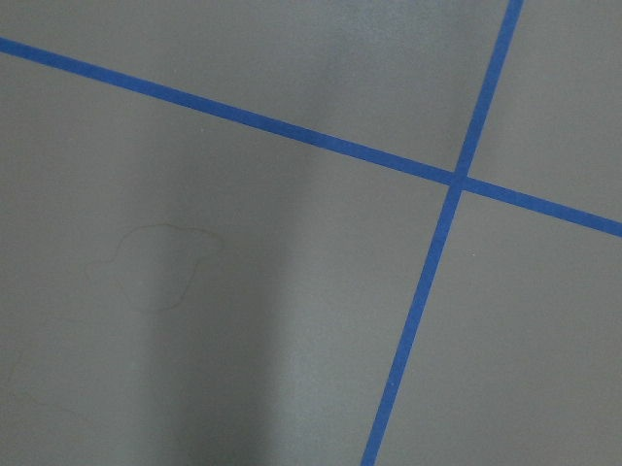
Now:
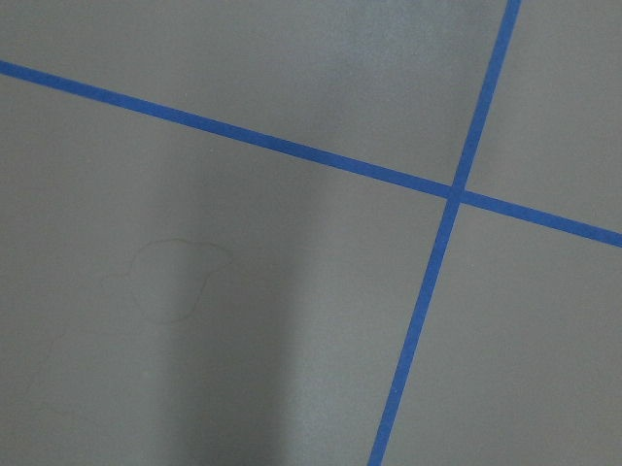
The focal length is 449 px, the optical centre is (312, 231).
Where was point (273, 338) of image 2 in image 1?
[266, 328]
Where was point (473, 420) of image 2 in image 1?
[471, 413]
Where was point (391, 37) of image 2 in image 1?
[393, 13]
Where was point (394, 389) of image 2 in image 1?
[390, 382]
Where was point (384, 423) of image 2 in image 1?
[379, 416]
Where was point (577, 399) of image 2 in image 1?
[577, 392]
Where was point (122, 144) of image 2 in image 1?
[107, 122]
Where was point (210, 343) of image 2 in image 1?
[200, 333]
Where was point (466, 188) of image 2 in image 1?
[469, 175]
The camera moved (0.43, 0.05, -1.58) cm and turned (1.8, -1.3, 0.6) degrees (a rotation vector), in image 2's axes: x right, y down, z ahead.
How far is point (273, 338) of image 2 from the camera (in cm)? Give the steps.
Same point in image 1: (266, 328)
Lens distortion: small
Without the rotation = (266, 328) rotated by (-1.8, 1.3, -0.6) degrees = (277, 343)
Parallax in y = 343 - 338 = 5 px, too small to triangulate
Depth by eye ≈ 35.7 cm
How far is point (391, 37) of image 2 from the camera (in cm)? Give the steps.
Same point in image 1: (393, 13)
Lens distortion: small
Without the rotation = (393, 13) rotated by (-1.8, 1.3, -0.6) degrees = (400, 28)
Parallax in x = 400 - 391 = 9 px, too small to triangulate
Depth by eye ≈ 34.5 cm
